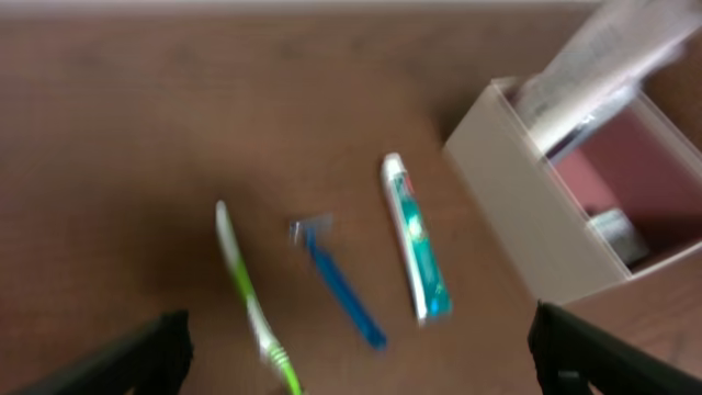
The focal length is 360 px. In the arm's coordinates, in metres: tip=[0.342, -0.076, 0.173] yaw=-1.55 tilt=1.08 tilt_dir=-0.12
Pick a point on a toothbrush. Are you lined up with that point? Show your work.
Toothbrush: at (271, 350)
Going straight down, the gripper lands at: (285, 394)
Offset right in the image ≈ -0.013 m
Offset up in the image ≈ 0.024 m
Image right, in the arm's axes = (cos(yaw), sin(yaw)) = (cos(-1.55), sin(-1.55)) = (0.021, -1.000)
Image up, in the arm's axes = (-sin(yaw), cos(yaw)) = (1.000, 0.021)
Move = offset right * image right + offset up * image up = -0.013 * (0.021, -1.000) + 0.024 * (1.000, 0.021) = (0.024, 0.014) m
Goal = tip + move = (0.342, -0.076) + (0.024, 0.014) = (0.366, -0.062) m
Distance to move = sqrt(0.024^2 + 0.014^2) = 0.028 m
Lined up (within 0.02 m)? 0.028 >= 0.02, so no
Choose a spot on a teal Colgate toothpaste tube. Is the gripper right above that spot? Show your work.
Teal Colgate toothpaste tube: at (430, 292)
Going straight down, the gripper lands at: (285, 394)
Offset right in the image ≈ 0.107 m
Offset up in the image ≈ 0.076 m
Image right, in the arm's axes = (cos(yaw), sin(yaw)) = (cos(-1.55), sin(-1.55)) = (0.021, -1.000)
Image up, in the arm's axes = (-sin(yaw), cos(yaw)) = (1.000, 0.021)
Move = offset right * image right + offset up * image up = 0.107 * (0.021, -1.000) + 0.076 * (1.000, 0.021) = (0.078, -0.105) m
Goal = tip + move = (0.342, -0.076) + (0.078, -0.105) = (0.420, -0.181) m
Distance to move = sqrt(0.078^2 + (-0.105)^2) = 0.131 m
Lined up (within 0.02 m)? 0.131 >= 0.02, so no
